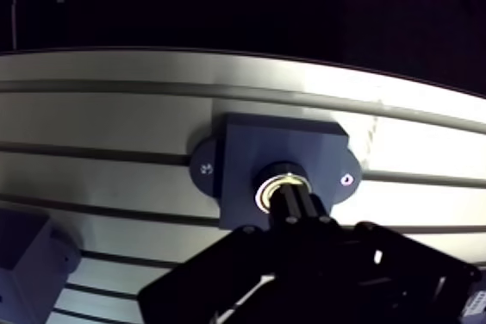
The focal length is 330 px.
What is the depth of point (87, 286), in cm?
28.6
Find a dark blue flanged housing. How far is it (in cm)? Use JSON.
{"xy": [240, 159], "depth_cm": 20.0}
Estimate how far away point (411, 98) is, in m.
0.205
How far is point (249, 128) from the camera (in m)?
0.192
